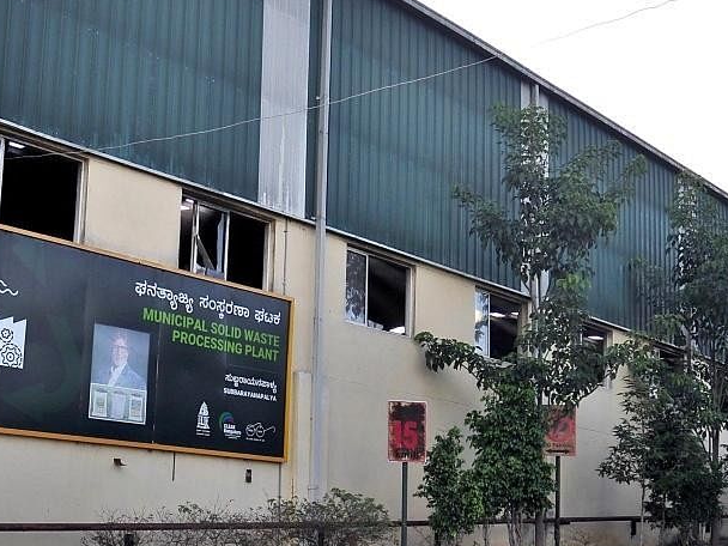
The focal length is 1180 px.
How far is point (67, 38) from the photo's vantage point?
15.2 metres

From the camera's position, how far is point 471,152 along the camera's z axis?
73.7ft

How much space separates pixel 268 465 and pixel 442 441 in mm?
2624

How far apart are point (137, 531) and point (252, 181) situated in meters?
5.63

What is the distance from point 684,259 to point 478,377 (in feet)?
25.7

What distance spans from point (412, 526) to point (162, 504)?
17.9ft

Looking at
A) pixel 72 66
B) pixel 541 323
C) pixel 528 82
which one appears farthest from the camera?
pixel 528 82

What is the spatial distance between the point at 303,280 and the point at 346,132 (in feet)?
9.12

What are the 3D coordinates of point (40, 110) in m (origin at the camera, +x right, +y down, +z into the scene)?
(-4.08, -2.04, 14.86)

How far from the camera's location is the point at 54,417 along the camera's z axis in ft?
47.4

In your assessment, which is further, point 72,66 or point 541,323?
point 541,323

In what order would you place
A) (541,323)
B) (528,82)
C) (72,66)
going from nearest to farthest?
(72,66) → (541,323) → (528,82)

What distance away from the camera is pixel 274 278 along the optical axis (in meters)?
18.0

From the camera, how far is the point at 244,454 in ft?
55.9

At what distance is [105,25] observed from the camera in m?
15.8

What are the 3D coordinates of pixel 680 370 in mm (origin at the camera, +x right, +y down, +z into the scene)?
(6594, 2033, 24539)

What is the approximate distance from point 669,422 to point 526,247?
16.6 ft

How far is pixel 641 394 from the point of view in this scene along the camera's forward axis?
22279 millimetres

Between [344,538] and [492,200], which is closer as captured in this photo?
[344,538]

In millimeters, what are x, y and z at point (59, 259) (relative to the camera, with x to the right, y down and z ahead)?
(-3833, -173, 14805)

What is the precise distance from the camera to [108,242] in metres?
15.5

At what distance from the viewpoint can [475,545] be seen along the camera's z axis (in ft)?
69.8
